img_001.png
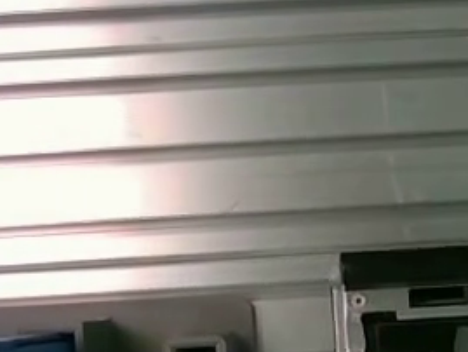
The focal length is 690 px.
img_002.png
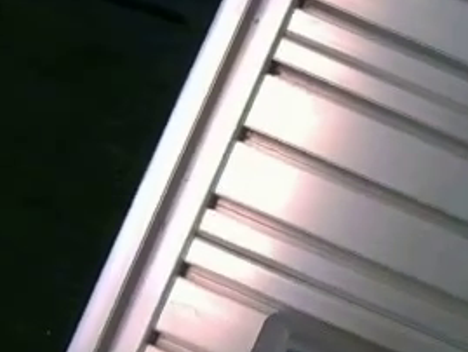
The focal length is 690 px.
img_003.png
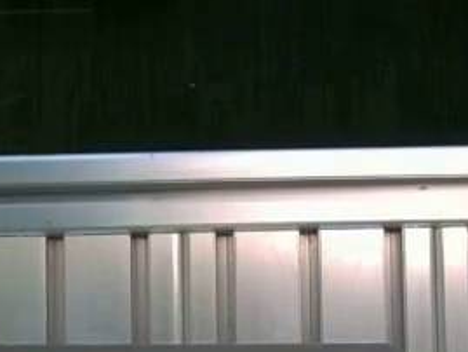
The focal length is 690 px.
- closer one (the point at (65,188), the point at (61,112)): The point at (65,188)
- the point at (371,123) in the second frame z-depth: 375 millimeters
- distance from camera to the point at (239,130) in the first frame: 393 millimeters
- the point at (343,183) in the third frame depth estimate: 326 millimeters
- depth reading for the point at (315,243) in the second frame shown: 368 millimeters
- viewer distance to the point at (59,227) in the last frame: 336 millimeters
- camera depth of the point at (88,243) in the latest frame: 333 millimeters
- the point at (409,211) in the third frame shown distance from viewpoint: 320 millimeters
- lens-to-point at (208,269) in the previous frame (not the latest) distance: 374 millimeters
